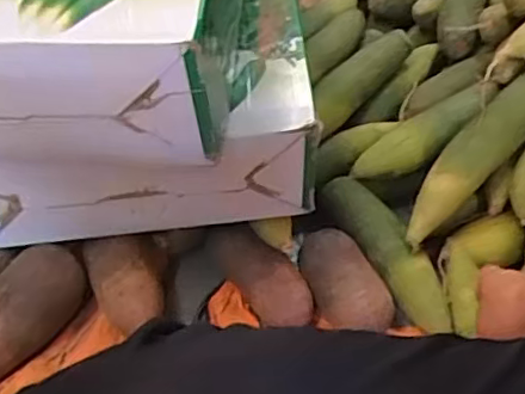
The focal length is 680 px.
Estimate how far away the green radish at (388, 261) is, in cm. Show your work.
Edge pixels: (335, 179), (452, 332)
Actual span ≈ 21.3 cm
Span in pixels = √((452 − 335)² + (332 − 179)²) = 193 px
Distance from the camera = focal length × actual span ÷ span in pixels = 680 × 21.3 ÷ 193 = 75.0 cm
